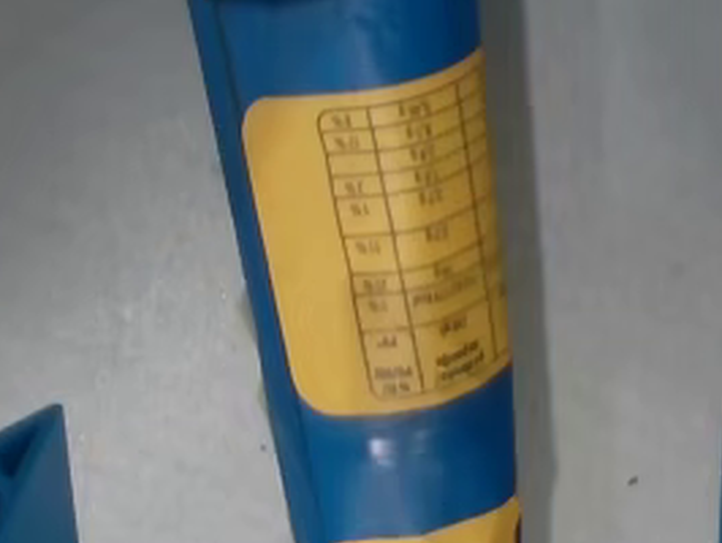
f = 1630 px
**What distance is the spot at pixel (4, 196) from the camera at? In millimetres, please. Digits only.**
259

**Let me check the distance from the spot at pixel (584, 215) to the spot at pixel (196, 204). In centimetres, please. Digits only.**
6.1

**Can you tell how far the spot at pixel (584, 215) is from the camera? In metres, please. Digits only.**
0.258

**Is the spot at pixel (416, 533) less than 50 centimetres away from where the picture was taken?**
yes

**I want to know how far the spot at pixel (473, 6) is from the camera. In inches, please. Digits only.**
8.8

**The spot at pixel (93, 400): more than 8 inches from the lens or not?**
yes

